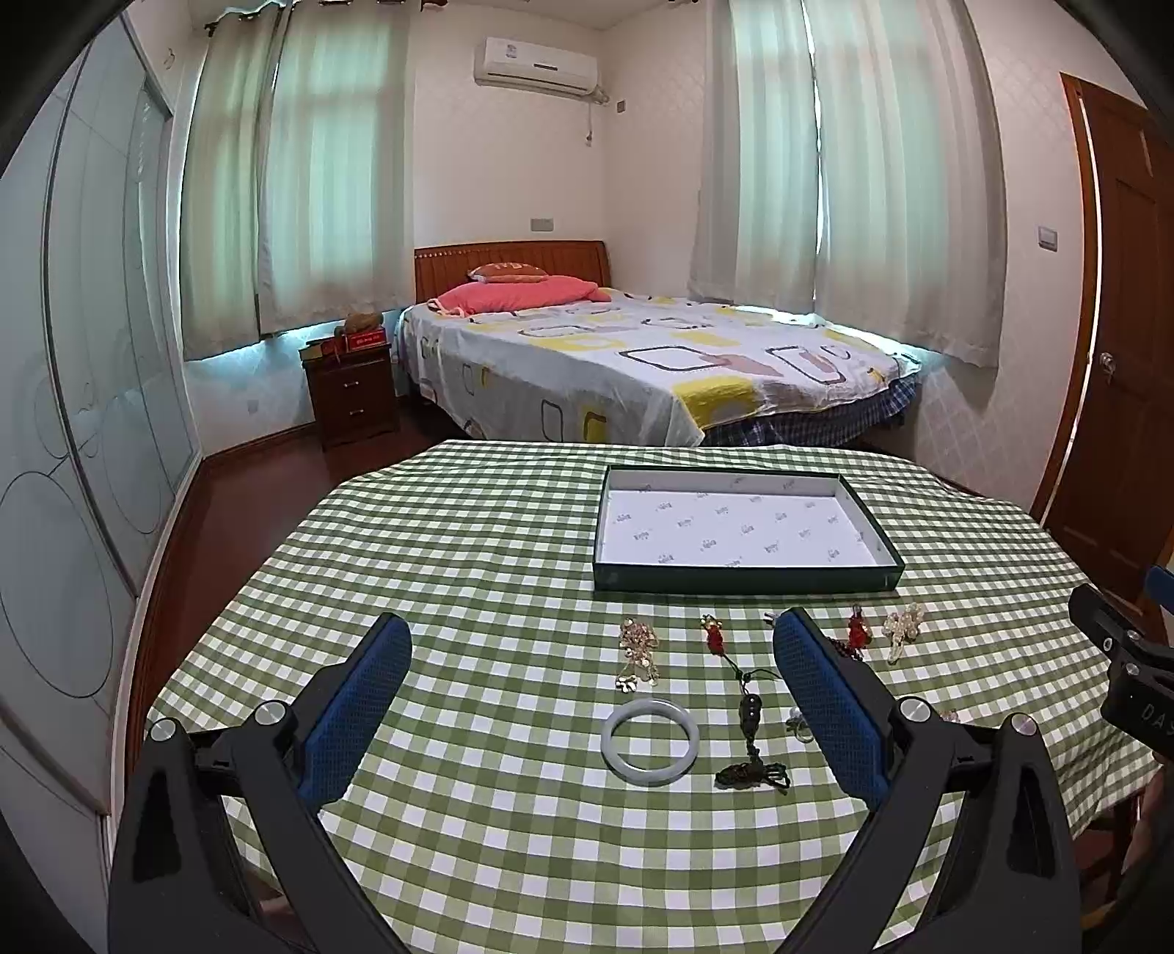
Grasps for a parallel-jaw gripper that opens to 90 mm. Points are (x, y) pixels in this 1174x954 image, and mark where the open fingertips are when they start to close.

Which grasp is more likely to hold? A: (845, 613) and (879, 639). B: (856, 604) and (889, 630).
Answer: A

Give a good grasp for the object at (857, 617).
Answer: [[840, 641], [878, 630]]

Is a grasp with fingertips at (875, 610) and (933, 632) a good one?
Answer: Yes

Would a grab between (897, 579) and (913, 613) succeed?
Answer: No

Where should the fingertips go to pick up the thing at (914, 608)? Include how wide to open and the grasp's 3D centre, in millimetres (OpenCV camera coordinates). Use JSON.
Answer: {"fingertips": [[885, 616], [923, 630]], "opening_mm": 46, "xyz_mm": [304, 129, 350]}

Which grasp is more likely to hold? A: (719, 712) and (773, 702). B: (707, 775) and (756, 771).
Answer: A

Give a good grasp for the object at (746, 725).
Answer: [[721, 706], [776, 719]]

